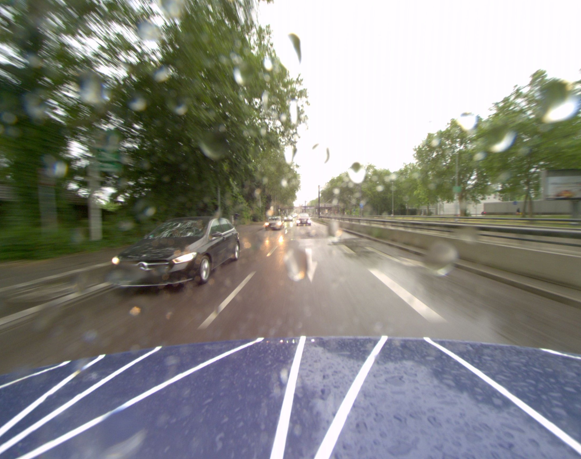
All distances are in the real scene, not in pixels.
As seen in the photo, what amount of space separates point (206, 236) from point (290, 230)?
16887 millimetres

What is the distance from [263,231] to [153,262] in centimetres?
1848

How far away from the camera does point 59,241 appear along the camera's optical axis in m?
8.76

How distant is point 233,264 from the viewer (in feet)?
27.0

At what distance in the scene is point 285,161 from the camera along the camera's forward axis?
4869 centimetres

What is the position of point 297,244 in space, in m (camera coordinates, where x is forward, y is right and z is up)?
(12.67, 0.39, -0.77)

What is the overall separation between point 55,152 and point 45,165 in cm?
80

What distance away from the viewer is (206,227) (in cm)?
707

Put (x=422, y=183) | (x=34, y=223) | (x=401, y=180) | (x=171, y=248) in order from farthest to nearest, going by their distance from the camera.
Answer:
(x=401, y=180)
(x=422, y=183)
(x=34, y=223)
(x=171, y=248)

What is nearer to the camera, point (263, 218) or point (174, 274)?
point (174, 274)

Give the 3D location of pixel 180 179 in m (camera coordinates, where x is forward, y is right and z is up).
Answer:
(16.78, -7.49, 3.44)

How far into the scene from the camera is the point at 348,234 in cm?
1009

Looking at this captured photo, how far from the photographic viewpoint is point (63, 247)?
352 inches

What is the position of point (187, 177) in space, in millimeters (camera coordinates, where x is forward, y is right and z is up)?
(17327, -7228, 3726)

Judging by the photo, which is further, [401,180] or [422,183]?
[401,180]

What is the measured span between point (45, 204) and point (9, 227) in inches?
108

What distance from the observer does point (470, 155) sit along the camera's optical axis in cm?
3949

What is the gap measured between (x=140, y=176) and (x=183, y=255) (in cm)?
1266

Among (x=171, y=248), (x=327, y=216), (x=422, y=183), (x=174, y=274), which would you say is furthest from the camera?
(x=422, y=183)

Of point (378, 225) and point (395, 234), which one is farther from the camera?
point (378, 225)

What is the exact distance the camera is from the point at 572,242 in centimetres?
1021

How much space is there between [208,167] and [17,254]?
11.0 m

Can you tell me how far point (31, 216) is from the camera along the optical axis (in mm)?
8696
